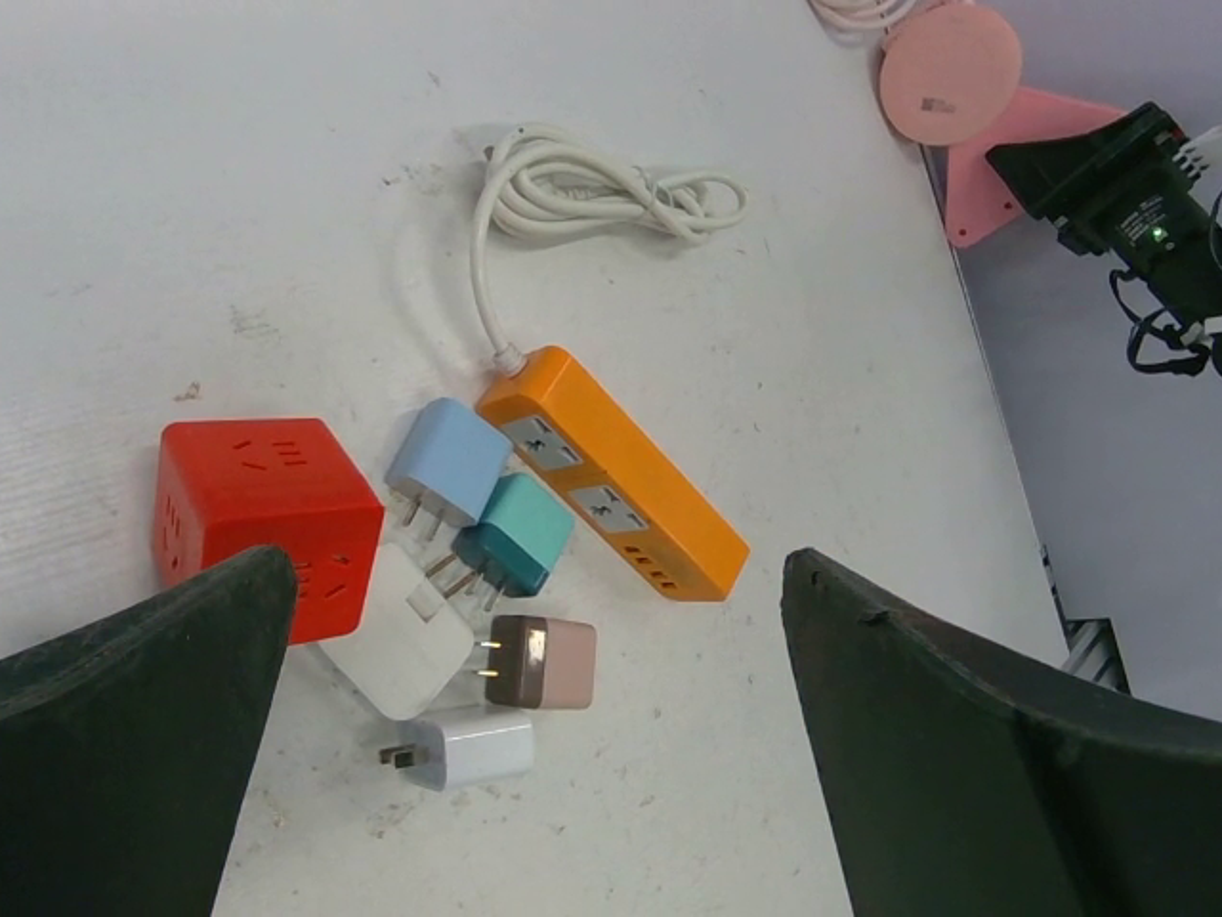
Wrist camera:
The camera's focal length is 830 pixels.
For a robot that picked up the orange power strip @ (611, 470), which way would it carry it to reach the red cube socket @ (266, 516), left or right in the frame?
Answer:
left
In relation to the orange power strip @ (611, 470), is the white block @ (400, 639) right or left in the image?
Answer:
left
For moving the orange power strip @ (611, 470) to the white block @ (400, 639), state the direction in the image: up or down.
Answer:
down
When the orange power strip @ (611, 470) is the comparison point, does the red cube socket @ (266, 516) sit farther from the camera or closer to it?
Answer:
closer
